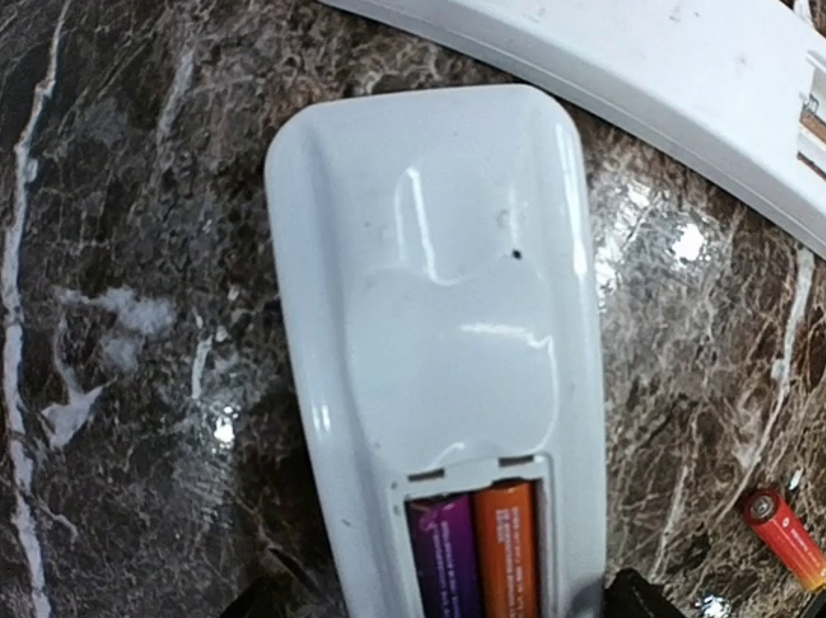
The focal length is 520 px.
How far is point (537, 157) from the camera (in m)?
0.068
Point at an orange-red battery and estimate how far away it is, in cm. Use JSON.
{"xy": [784, 535], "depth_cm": 9.8}
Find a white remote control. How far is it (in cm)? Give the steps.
Location: (434, 312)
Edges: (299, 410), (602, 380)
Size in pixels = √((602 − 299)² + (410 − 380)²) = 304 px
True size ≈ 4.4 cm
Depth = focal length × true size ÷ size in pixels = 520 × 4.4 ÷ 304 = 7.5 cm
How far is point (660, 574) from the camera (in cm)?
10.5
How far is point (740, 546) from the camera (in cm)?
10.7
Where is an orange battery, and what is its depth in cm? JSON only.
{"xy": [512, 584], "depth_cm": 7.7}
